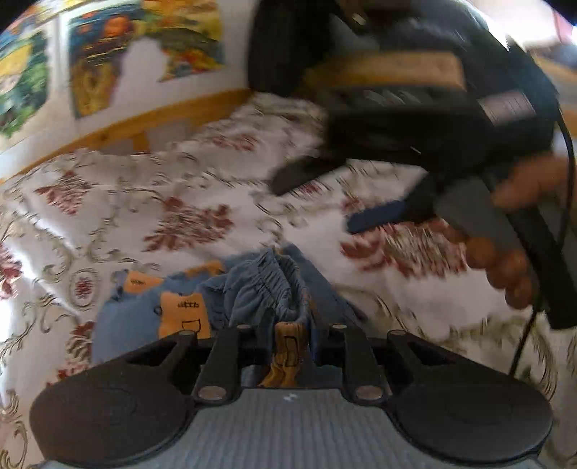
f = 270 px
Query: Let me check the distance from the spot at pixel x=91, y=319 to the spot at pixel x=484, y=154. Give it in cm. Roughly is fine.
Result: Approximately 39 centimeters.
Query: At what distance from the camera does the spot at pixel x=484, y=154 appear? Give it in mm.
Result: Approximately 107 millimeters.
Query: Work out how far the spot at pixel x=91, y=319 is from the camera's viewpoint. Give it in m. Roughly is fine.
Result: Approximately 0.25 meters.
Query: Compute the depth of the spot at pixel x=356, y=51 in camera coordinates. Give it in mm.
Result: Approximately 529 millimeters.
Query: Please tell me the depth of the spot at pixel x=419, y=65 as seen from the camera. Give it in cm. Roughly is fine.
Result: Approximately 46 centimeters.
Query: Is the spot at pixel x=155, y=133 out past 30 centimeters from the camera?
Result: Yep.
